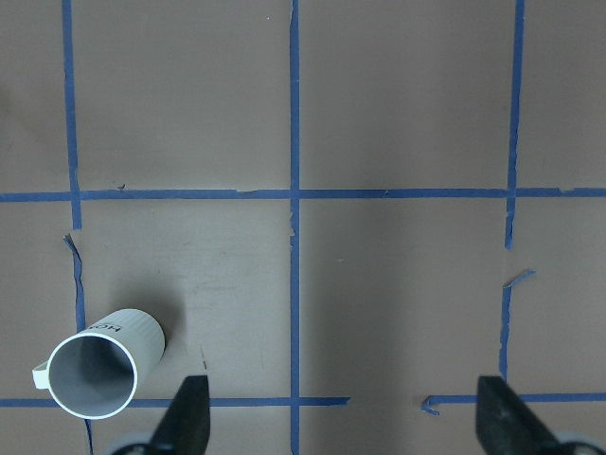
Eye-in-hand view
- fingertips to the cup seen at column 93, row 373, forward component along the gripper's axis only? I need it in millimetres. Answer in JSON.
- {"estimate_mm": 279}
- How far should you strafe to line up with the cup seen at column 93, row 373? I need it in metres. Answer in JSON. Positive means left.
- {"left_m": 0.234}
